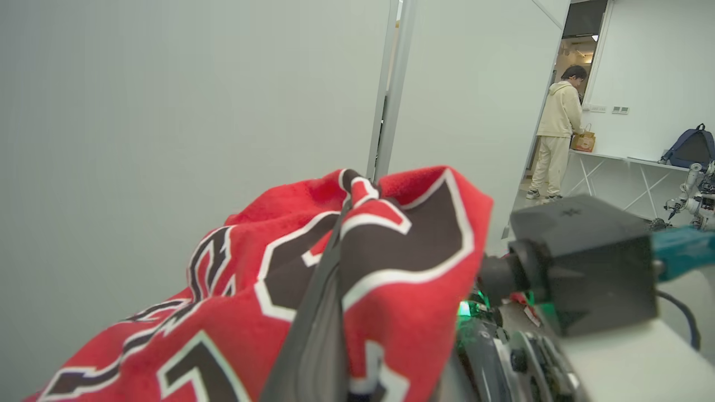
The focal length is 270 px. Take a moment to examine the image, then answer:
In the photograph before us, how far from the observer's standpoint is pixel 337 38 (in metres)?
0.607

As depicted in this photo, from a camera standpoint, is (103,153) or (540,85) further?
(540,85)

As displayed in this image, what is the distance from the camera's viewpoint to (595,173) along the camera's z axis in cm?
323.0

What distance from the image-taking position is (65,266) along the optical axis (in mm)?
433

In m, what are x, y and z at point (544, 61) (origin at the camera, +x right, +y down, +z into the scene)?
(0.841, -0.586, 1.197)

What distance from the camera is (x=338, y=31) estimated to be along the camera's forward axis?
0.604 meters

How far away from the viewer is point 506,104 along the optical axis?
1.115 metres

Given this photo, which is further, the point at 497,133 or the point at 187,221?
the point at 497,133

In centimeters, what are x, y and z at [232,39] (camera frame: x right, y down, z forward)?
(-22.6, -27.5, 48.4)

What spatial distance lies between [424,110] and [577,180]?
360.0 cm

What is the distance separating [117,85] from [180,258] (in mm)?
331

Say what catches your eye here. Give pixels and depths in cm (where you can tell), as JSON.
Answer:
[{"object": "person", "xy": [558, 139], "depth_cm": 310.9}, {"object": "cloth", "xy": [402, 262]}]

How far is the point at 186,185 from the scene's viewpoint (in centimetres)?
51.4

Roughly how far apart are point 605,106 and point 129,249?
14.974ft

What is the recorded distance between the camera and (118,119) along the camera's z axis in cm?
42.3

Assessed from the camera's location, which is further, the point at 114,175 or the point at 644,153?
the point at 644,153

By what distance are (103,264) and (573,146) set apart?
4.288 metres

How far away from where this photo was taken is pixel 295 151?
631mm
